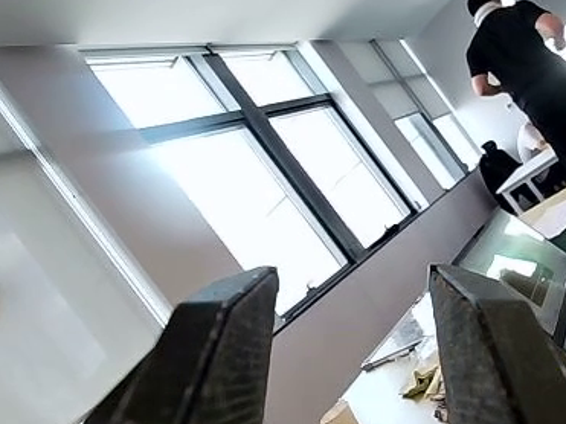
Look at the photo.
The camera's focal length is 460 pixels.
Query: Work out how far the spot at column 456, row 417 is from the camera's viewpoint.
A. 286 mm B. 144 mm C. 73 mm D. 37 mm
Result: C. 73 mm
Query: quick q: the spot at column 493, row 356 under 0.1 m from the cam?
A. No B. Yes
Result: B. Yes
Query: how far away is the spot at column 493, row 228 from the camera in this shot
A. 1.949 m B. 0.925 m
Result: B. 0.925 m
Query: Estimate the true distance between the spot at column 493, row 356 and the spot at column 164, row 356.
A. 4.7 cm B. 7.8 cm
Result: A. 4.7 cm
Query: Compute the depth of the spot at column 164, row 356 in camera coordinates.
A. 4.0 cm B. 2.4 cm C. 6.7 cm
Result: C. 6.7 cm
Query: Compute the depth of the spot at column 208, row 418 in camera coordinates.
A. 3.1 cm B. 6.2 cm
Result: B. 6.2 cm
